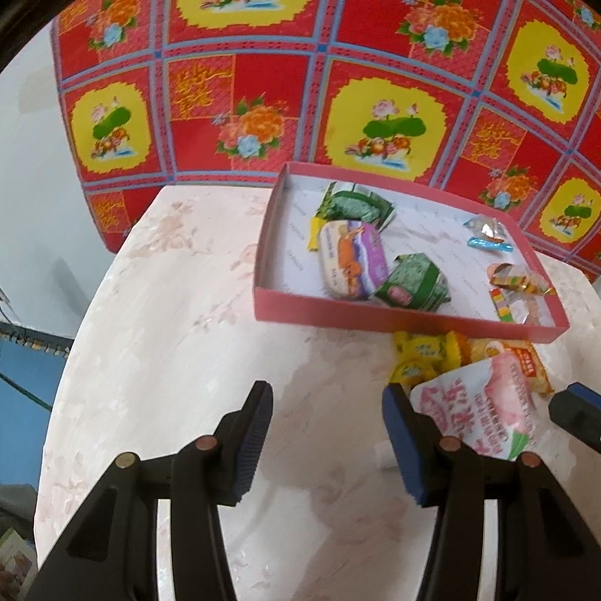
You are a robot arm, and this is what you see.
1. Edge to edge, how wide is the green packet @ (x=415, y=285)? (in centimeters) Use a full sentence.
Side to side, the width of the green packet @ (x=415, y=285) is about 4.1 centimeters.
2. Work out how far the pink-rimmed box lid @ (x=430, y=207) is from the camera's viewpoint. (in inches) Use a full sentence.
The camera sees the pink-rimmed box lid @ (x=430, y=207) at a depth of 11.6 inches.
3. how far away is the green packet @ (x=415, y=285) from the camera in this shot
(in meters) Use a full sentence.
The green packet @ (x=415, y=285) sits 0.178 meters from the camera.
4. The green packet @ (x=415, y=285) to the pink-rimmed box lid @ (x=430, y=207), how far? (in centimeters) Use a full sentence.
The actual distance between the green packet @ (x=415, y=285) and the pink-rimmed box lid @ (x=430, y=207) is close to 16.9 centimeters.
